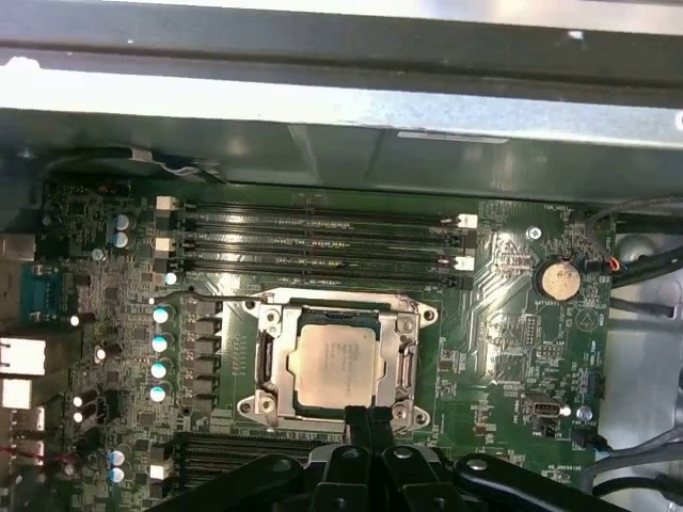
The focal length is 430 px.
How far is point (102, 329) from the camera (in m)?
0.225
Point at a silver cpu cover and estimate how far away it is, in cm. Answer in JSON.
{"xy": [328, 357], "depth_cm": 21.7}
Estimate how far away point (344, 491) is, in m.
0.092
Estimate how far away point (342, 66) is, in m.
0.072
